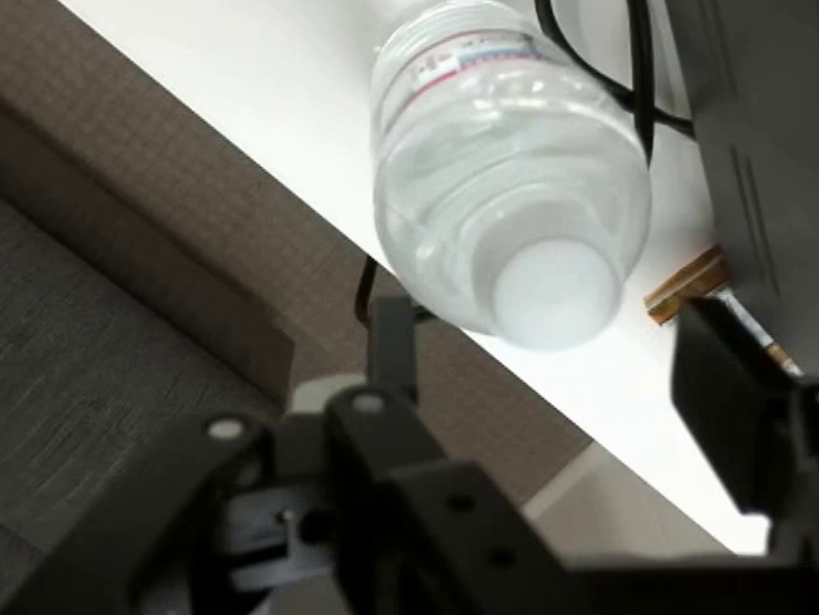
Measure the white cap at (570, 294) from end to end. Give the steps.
True size ~ 2.7 cm
Opposite edges: (492, 294), (620, 294)
Apparent size = 620 - 492 = 128 px
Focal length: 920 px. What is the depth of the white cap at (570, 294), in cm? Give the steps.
Depth = focal length * true size / apparent size = 920 * 2.7 / 128 = 19.4 cm
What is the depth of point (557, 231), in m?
0.188
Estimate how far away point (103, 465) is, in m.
0.781
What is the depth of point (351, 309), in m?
1.231
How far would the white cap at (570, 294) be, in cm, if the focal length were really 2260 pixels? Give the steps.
Depth = focal length * true size / apparent size = 2260 * 2.7 / 128 = 47.7 cm
